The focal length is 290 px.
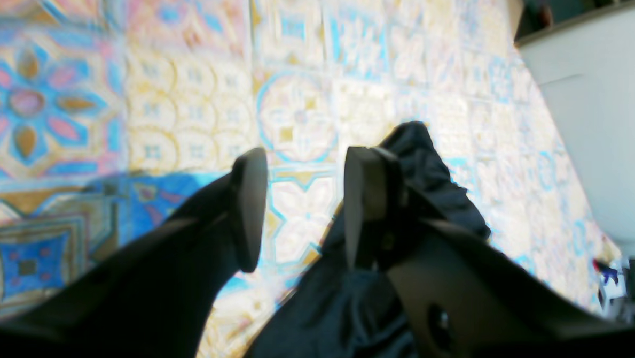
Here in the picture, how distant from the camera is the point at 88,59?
6.91 inches

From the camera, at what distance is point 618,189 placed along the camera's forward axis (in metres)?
0.68

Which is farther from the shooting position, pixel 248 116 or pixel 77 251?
pixel 248 116

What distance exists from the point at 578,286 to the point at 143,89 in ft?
2.89

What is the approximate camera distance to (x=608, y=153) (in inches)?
25.18

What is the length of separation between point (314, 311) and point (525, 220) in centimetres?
47.4

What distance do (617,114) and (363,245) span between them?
0.79m

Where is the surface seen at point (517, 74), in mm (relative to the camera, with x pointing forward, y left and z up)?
(583, -399, 208)

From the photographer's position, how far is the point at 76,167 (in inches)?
6.50

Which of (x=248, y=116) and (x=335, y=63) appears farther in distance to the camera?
(x=335, y=63)

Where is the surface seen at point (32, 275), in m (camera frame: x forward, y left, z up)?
(0.147, 0.149, -0.051)

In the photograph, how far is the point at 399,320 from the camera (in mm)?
268

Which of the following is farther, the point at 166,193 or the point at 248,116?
the point at 248,116

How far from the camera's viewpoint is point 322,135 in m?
0.28

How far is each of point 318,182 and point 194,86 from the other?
0.13m

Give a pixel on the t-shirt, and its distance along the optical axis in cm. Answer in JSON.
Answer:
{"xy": [422, 171], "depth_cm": 32.8}

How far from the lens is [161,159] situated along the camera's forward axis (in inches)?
7.57

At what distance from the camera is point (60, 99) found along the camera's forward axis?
0.17m
